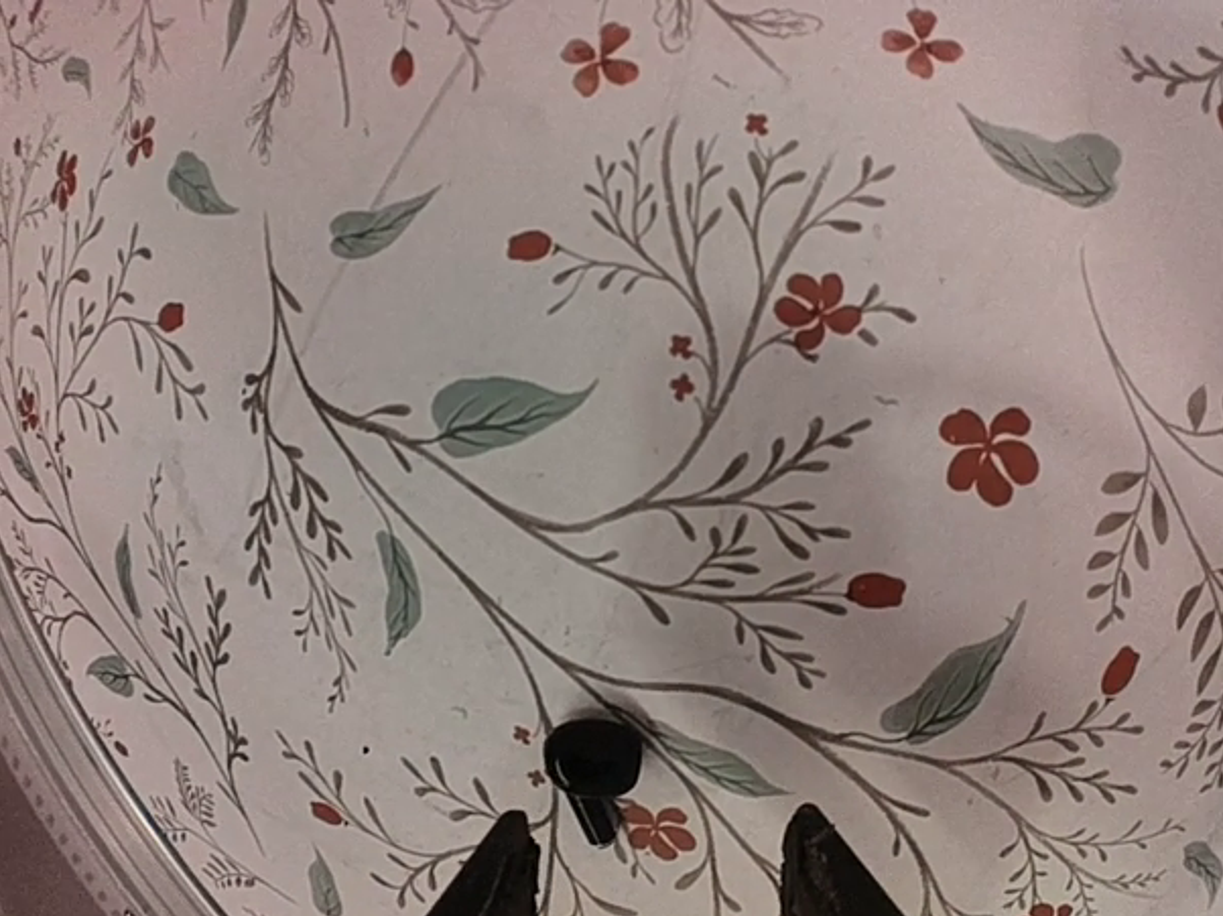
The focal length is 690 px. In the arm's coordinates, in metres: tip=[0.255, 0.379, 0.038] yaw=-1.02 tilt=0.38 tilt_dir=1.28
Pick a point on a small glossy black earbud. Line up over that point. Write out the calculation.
Small glossy black earbud: pixel (594, 752)
Spot straight below the gripper: (699, 739)
Gap right in the image ≈ -0.019 m
Gap up in the image ≈ -0.002 m
Image right, in the arm's axes = (cos(yaw), sin(yaw)) = (cos(-1.02), sin(-1.02)) = (0.523, -0.852)
Image up, in the arm's axes = (-sin(yaw), cos(yaw)) = (0.852, 0.523)
Move = gap right · image right + gap up · image up = -0.019 · (0.523, -0.852) + (-0.002) · (0.852, 0.523) = (-0.012, 0.015) m
Target = tip + move = (0.255, 0.379) + (-0.012, 0.015) = (0.243, 0.394) m
Length of the move = √((-0.012)² + 0.015²) = 0.019 m
Already lined up (within 0.02 m)? 0.019 < 0.02, so yes
